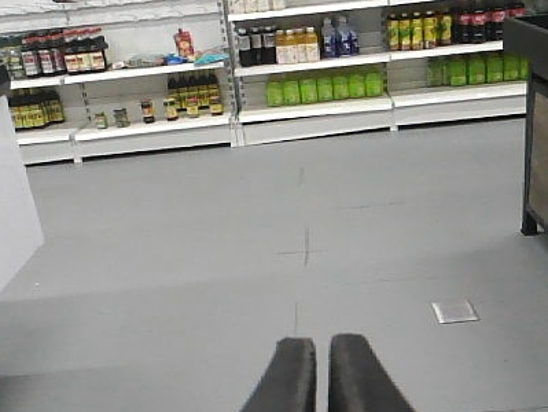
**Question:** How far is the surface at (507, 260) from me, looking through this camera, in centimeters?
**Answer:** 225.6 cm

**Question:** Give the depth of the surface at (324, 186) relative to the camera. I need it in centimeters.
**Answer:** 319.8 cm

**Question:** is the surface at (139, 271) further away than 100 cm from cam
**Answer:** yes

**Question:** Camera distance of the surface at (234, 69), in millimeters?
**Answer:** 4139 mm

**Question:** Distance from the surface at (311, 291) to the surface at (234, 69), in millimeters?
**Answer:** 2244 mm

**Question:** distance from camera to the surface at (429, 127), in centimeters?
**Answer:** 395.5 cm

